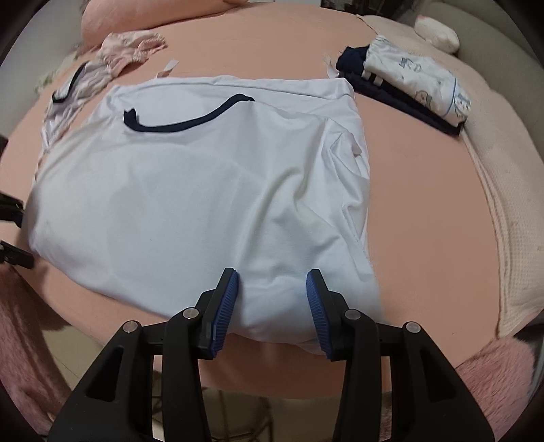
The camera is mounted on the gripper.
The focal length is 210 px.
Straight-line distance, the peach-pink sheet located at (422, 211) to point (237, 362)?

The distance is about 194mm.

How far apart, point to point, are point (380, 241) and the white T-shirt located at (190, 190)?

Roughly 141mm.

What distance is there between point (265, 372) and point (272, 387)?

Roughly 12mm.

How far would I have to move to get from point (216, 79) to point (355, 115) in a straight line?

Best guess: 176mm.

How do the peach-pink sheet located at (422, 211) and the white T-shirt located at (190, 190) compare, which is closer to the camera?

I'd say the white T-shirt.

